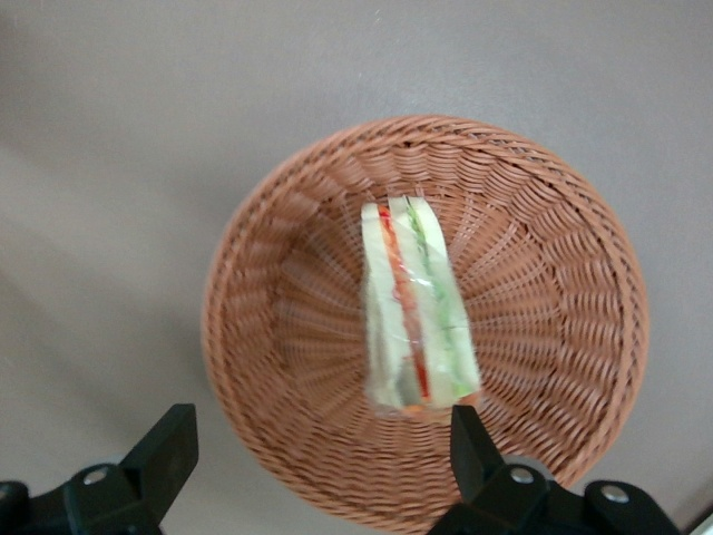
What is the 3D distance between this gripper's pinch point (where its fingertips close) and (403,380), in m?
0.063

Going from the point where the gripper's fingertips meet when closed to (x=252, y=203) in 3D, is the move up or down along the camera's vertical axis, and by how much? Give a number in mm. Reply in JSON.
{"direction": "up", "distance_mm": 97}

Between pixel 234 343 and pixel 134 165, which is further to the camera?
pixel 134 165

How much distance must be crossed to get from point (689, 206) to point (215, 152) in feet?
1.135

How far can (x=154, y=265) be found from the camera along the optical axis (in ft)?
1.175

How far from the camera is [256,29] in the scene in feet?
1.021

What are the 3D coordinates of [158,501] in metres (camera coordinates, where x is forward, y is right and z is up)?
(0.121, -0.056, -0.064)

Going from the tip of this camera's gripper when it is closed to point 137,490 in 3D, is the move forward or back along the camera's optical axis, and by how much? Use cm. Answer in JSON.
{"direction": "back", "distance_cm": 5.3}

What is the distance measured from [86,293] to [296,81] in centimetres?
25.3

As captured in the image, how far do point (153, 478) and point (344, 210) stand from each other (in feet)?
0.751

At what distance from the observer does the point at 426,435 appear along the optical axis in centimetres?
34.2

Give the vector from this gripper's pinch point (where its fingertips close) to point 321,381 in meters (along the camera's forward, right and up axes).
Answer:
(0.180, -0.018, -0.034)

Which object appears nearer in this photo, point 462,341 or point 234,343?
point 462,341

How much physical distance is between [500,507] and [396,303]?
0.155 metres

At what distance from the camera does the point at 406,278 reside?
0.255 meters

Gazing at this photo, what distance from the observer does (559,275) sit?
0.304 meters

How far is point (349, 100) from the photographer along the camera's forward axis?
31.3 cm

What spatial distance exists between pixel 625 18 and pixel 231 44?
0.271 meters

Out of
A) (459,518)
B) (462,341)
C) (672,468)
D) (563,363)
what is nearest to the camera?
(459,518)

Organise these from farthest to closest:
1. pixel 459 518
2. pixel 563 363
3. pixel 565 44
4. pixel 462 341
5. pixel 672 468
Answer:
pixel 672 468 → pixel 563 363 → pixel 565 44 → pixel 462 341 → pixel 459 518

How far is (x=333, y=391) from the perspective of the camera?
0.344 m

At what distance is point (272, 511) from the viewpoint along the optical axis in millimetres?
392

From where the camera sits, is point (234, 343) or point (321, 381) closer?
point (234, 343)

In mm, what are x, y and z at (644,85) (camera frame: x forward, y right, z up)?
(288, 191, 126)

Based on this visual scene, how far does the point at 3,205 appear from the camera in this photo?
0.364 meters

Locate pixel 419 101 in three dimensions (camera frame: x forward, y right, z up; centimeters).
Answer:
(30.8, 4.3, 12.2)

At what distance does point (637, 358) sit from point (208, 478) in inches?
14.29
